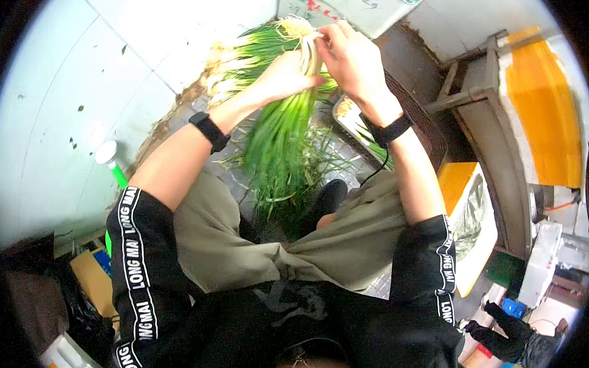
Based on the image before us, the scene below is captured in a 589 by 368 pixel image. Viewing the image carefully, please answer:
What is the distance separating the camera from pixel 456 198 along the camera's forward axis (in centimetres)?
69.6

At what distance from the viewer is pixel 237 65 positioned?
0.67 m

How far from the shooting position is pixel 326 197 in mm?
807

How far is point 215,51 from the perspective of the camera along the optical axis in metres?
0.61

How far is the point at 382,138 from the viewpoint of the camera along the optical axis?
268 millimetres

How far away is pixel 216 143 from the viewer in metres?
0.25

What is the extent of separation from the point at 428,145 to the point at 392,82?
1.245ft

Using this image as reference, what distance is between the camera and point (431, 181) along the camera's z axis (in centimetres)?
25.4

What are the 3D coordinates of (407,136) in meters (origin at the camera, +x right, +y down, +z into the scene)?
(0.160, -0.068, 0.250)

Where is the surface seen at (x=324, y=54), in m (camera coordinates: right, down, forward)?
(0.044, -0.190, 0.251)

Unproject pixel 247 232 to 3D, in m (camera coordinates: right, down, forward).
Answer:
(-0.189, 0.196, 0.787)

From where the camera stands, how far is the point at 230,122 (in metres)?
0.25

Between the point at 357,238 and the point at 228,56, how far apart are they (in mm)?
755

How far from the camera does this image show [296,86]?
0.28m
